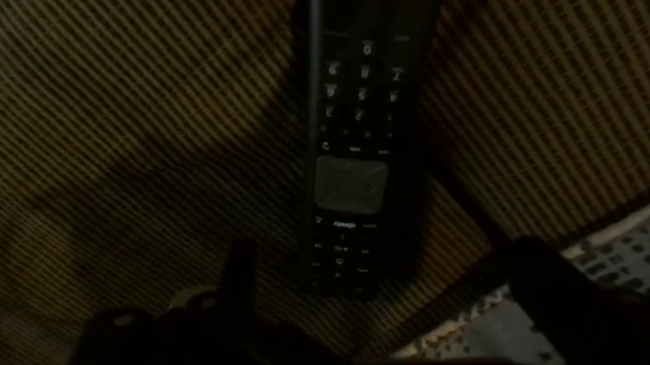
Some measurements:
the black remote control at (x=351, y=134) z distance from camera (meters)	0.22
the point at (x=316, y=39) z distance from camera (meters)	0.20
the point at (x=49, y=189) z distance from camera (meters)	0.26
